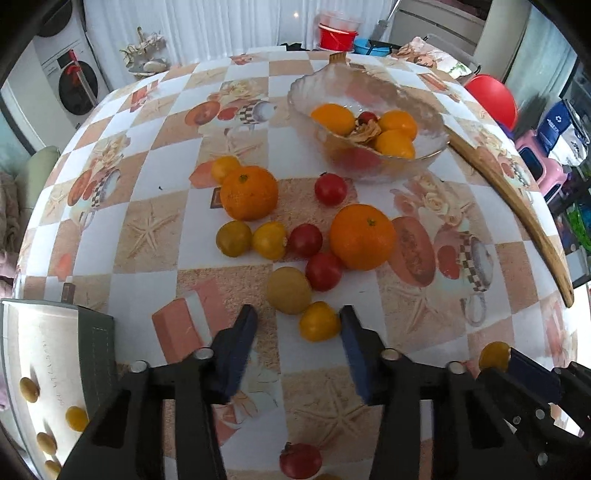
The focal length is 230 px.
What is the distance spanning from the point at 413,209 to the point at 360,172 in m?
0.054

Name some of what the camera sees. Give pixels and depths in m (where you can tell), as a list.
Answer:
- small bright yellow tomato (318, 321): 0.109 m
- clear scalloped glass bowl (369, 92)
- pale dull-yellow round fruit (289, 290): 0.113 m

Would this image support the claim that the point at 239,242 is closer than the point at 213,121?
Yes

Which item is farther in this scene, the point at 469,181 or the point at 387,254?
the point at 469,181

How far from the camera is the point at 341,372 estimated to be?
0.114m

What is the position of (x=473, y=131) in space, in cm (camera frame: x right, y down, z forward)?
(24.3, -16.8, 21.2)

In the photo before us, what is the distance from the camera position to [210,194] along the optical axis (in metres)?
0.157

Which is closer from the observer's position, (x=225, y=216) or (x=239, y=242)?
(x=239, y=242)

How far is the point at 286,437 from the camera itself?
98 millimetres

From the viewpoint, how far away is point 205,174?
165 mm

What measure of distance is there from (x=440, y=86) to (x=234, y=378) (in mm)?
470

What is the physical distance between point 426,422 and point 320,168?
19.8cm

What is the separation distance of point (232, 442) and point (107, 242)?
176 mm

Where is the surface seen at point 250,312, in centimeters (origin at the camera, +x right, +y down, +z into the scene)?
(-2.4, 3.0, 10.9)

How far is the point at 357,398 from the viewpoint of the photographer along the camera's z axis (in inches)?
4.22

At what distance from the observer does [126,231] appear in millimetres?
145

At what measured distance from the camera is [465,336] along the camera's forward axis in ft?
0.390

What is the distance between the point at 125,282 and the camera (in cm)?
12.9
